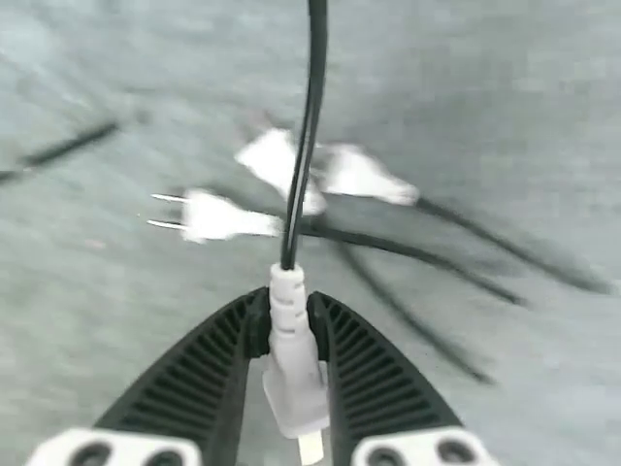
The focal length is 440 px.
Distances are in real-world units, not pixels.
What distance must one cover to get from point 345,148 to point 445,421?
143mm

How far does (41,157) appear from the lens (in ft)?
0.651

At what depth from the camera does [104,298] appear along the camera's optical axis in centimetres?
21.5

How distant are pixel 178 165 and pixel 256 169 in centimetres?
3.6

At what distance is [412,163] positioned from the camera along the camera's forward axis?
0.210 m

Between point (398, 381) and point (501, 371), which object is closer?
point (398, 381)

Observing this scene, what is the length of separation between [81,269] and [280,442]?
0.446ft

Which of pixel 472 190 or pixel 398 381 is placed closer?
pixel 398 381

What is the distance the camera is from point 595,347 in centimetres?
23.9

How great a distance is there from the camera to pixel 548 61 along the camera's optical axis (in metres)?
0.204

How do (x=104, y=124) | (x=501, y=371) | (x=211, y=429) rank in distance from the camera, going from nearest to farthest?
(x=211, y=429) → (x=104, y=124) → (x=501, y=371)

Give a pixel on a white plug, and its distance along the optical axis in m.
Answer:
(290, 373), 0.120 m

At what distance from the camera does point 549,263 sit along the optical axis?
22.7cm

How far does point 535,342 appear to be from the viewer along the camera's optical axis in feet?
0.774

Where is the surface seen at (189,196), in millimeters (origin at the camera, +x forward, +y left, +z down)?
(206, 54, -15)

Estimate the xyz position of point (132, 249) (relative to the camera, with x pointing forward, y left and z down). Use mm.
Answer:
(210, 82, 10)

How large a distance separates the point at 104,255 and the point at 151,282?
0.083 feet

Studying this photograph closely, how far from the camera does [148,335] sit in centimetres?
22.0
